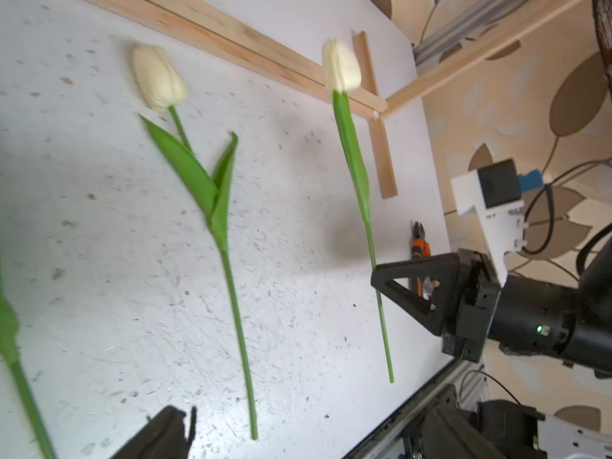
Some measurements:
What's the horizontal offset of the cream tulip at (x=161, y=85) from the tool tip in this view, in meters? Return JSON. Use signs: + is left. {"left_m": 0.117}
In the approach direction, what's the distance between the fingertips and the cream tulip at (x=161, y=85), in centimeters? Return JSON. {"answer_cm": 20.1}
